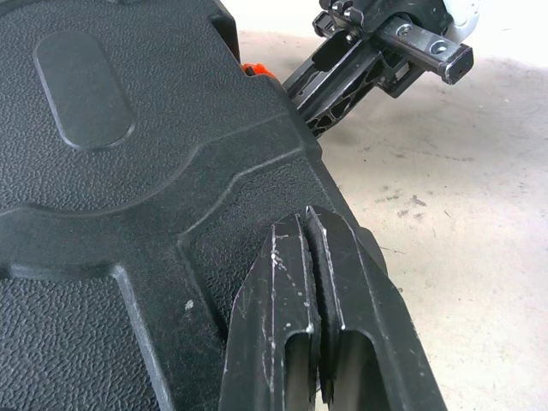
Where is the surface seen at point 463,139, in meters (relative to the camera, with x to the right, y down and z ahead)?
(0.113, -0.040, 0.201)

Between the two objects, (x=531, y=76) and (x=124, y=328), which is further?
(x=531, y=76)

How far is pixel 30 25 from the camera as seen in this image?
0.407 feet

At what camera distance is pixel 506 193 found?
185 mm

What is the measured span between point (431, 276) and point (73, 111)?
0.159 meters

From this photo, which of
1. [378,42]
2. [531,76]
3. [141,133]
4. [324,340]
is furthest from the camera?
[531,76]

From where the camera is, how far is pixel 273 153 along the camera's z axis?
114mm

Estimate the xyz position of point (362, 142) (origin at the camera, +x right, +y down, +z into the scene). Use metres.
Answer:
(0.049, -0.035, 0.188)

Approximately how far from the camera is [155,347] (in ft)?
0.255

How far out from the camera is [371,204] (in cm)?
16.9

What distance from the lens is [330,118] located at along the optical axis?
165 millimetres

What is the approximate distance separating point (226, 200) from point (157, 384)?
5.2 cm

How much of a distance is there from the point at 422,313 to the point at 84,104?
155 mm

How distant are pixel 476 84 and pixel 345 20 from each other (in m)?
0.131

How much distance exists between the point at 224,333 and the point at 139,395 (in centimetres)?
2.3

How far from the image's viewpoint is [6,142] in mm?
101

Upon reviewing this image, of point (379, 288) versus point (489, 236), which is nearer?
point (379, 288)

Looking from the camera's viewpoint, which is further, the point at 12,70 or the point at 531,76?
the point at 531,76

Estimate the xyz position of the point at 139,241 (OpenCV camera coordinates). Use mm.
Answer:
(-36, 10, 91)

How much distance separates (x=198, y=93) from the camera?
12.1cm

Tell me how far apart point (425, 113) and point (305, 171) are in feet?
0.430

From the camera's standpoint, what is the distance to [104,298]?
8.4 cm

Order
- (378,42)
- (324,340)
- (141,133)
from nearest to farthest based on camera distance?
(324,340) < (141,133) < (378,42)
